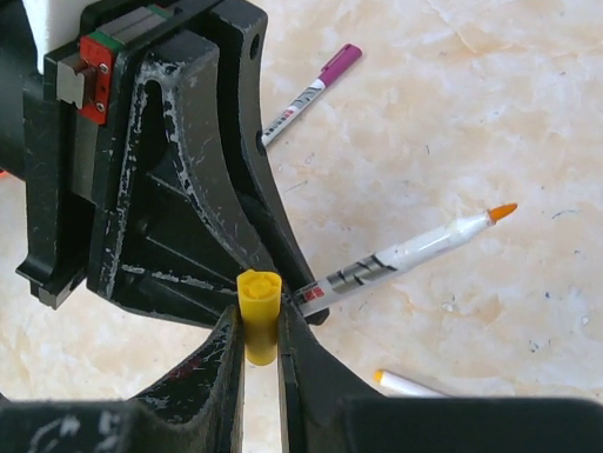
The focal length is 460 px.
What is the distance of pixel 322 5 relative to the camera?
1.372ft

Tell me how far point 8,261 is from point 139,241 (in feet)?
1.132

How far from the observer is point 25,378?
375 mm

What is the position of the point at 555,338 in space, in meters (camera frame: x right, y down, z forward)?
(0.164, 0.072, 0.301)

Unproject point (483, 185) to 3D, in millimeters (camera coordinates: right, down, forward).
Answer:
(131, -29, 341)

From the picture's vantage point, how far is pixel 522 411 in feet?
0.112

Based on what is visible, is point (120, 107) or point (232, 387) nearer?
point (232, 387)

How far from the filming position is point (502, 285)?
318 mm

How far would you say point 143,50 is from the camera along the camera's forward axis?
10.2 cm

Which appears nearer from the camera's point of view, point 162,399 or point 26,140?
point 162,399

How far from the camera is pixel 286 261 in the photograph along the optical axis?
0.170 m

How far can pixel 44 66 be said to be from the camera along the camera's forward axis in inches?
3.88

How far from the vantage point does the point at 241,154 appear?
0.150 metres

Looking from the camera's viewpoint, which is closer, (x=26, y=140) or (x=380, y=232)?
(x=26, y=140)

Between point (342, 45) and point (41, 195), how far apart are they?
0.330 metres

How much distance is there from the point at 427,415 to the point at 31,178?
0.124 meters

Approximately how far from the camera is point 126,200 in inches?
5.01

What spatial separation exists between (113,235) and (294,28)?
336mm

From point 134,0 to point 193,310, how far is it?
4.01 inches

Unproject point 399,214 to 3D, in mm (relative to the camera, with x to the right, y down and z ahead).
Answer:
(72, -8, 348)

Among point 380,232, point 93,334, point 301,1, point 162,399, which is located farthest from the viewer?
point 301,1

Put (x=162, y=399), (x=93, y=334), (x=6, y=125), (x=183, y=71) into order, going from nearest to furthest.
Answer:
(x=162, y=399), (x=183, y=71), (x=6, y=125), (x=93, y=334)

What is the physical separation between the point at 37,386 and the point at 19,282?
97 mm
